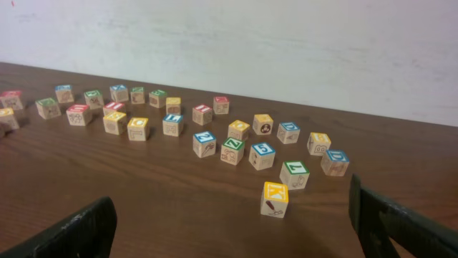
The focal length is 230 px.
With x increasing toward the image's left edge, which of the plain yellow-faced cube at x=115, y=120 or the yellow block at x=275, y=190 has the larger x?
the plain yellow-faced cube

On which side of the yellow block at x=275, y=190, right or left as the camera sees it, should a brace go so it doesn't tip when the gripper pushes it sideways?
right

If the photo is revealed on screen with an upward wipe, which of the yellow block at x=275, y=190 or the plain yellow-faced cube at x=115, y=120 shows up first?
the yellow block

